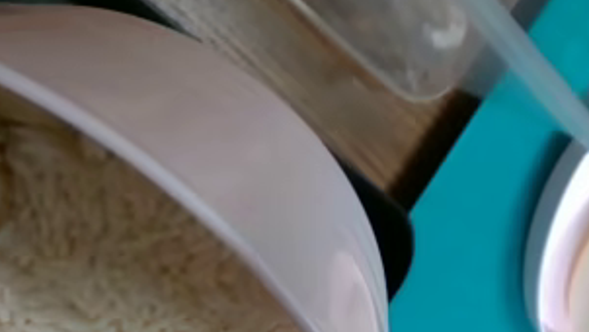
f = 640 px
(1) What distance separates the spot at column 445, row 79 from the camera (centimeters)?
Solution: 26.6 centimeters.
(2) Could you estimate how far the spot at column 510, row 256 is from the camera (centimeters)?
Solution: The depth is 32.2 centimeters.
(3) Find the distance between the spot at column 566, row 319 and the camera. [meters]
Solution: It's about 0.351 meters away.
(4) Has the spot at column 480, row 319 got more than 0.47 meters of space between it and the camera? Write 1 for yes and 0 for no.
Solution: 0
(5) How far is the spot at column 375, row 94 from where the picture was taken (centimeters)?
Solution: It's 25.6 centimeters away.
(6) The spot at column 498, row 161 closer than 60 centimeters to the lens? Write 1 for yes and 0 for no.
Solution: 1
